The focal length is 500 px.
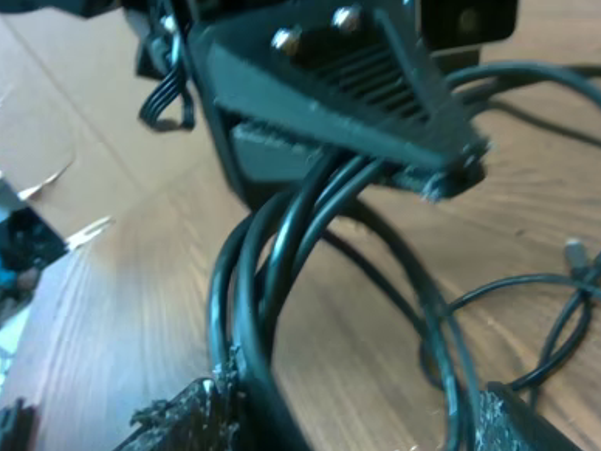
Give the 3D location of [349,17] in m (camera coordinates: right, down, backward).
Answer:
(0.015, -0.062, -0.149)

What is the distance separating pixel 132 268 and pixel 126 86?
320 millimetres

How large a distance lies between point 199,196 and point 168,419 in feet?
2.333

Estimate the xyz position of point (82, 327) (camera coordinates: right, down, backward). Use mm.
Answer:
(-250, 119, -618)

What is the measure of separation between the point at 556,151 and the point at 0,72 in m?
0.763

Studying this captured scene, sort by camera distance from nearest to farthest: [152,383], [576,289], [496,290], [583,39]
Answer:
[576,289] < [496,290] < [152,383] < [583,39]

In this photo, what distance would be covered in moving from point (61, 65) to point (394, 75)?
0.781 m

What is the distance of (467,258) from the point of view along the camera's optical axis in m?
0.356

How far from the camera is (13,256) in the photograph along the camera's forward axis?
11.887 feet

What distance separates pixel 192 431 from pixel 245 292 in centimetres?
4.0

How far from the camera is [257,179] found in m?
0.171

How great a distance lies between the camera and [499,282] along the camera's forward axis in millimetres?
317

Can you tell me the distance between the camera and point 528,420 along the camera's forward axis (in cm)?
7.1

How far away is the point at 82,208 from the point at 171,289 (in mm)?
381

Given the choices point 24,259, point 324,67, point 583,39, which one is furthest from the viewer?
point 24,259

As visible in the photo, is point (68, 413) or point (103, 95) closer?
point (68, 413)

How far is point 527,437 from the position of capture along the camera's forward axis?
66 millimetres

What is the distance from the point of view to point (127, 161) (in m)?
0.870

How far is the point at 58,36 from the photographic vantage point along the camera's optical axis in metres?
0.780

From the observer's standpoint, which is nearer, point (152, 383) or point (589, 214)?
point (589, 214)

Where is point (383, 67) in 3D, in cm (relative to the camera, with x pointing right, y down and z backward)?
(2.4, -4.6, -14.4)

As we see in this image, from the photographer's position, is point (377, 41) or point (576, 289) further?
point (576, 289)

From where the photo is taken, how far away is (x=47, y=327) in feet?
2.217
